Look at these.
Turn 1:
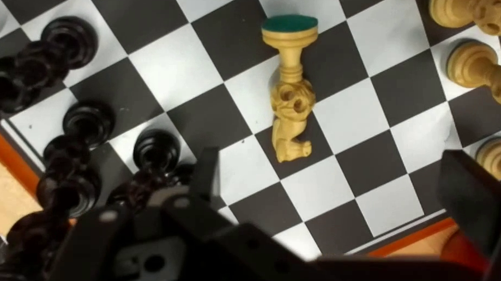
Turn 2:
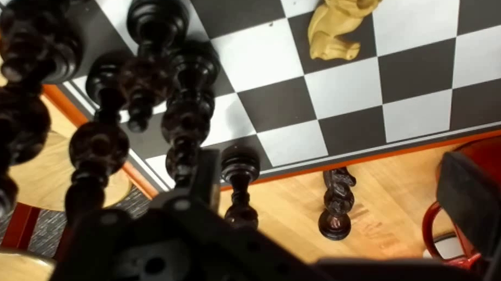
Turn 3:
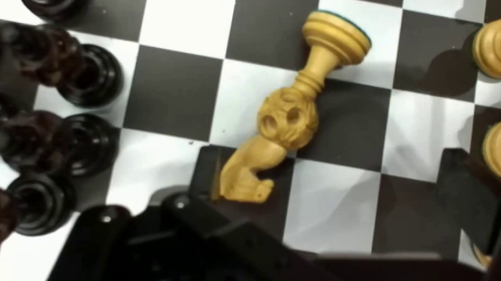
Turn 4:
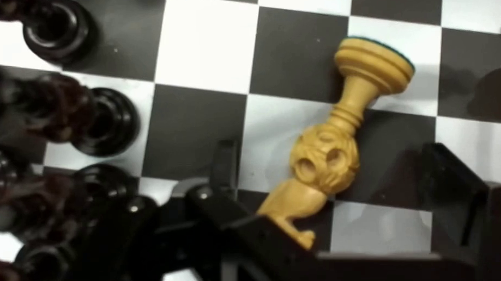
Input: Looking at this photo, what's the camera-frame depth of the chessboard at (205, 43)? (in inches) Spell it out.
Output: seven inches
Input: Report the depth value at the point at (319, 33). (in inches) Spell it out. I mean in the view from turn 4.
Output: seven inches
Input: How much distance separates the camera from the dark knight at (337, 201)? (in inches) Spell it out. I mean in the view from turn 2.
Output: thirteen inches
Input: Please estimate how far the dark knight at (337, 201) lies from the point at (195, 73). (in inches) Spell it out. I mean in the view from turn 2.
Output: seven inches
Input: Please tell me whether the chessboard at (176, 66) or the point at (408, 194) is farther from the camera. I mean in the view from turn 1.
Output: the point at (408, 194)
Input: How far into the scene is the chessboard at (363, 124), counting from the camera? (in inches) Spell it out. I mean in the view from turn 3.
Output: seven inches
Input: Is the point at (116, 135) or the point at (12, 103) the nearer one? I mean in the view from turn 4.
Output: the point at (12, 103)
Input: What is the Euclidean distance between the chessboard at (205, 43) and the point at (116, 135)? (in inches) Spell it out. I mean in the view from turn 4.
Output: two inches
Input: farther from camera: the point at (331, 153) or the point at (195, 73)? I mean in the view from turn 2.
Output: the point at (331, 153)
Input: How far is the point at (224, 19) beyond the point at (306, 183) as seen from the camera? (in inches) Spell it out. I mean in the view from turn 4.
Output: one inch
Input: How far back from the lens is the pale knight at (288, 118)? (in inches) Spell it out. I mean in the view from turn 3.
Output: six inches
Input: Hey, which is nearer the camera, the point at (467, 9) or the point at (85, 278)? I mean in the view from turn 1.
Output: the point at (85, 278)
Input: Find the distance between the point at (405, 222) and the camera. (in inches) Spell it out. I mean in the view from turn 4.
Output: six inches
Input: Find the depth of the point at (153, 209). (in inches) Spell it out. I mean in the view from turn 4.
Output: four inches
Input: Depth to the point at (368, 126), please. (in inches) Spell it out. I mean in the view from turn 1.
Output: ten inches
